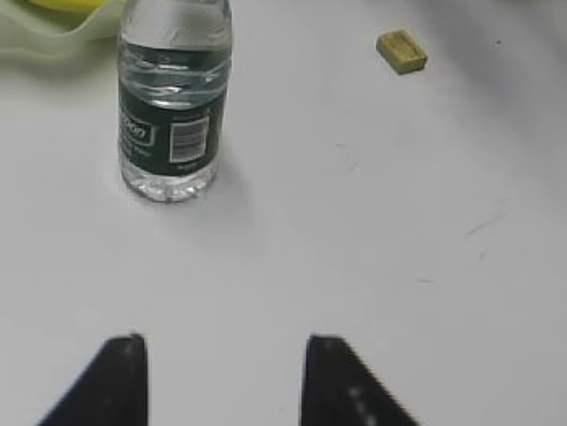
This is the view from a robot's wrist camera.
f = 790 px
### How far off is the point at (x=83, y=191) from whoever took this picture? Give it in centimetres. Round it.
It's 45 cm away.

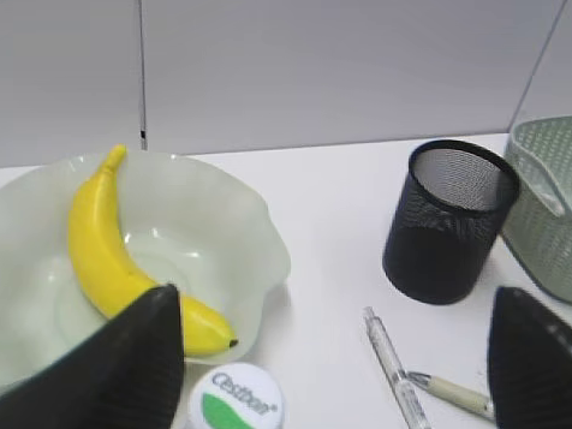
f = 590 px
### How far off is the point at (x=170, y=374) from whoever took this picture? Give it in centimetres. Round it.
It's 11 cm away.

